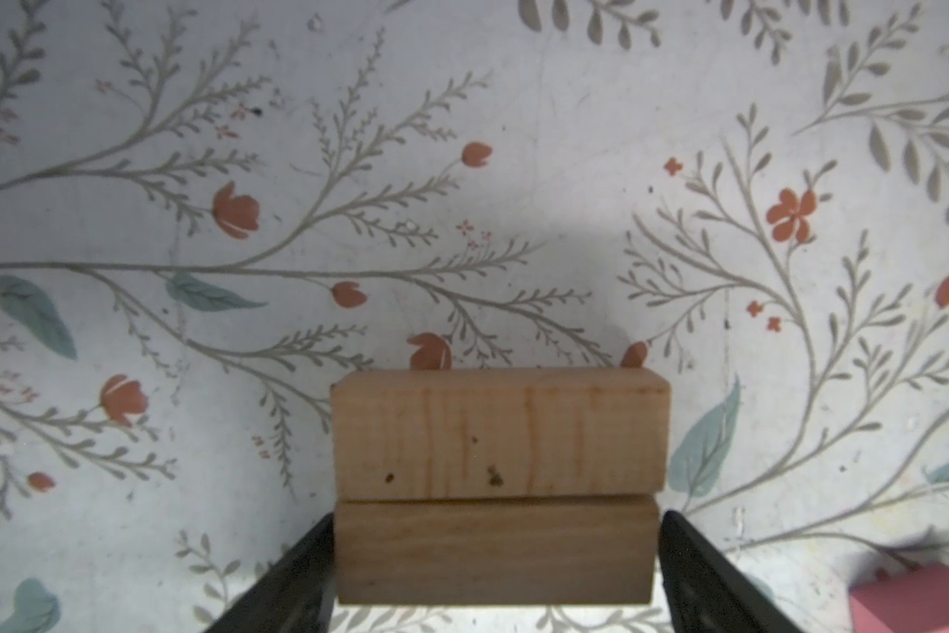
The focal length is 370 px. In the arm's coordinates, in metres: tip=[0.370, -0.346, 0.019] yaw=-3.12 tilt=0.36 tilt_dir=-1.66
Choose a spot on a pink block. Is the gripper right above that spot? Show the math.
Pink block: at (924, 610)
Where the gripper would land: (498, 536)
Gap right in the image ≈ 0.113 m
Gap up in the image ≈ -0.019 m
Image right, in the arm's axes = (cos(yaw), sin(yaw)) = (cos(-3.12), sin(-3.12)) = (-1.000, -0.022)
Image up, in the arm's axes = (-sin(yaw), cos(yaw)) = (0.022, -1.000)
Move = gap right * image right + gap up * image up = 0.113 * (-1.000, -0.022) + (-0.019) * (0.022, -1.000) = (-0.113, 0.017) m
Goal = tip + move = (0.370, -0.346) + (-0.113, 0.017) = (0.257, -0.329) m
Length of the move = sqrt((-0.113)^2 + 0.017^2) = 0.114 m
Lined up (within 0.02 m)? 0.114 >= 0.02, so no
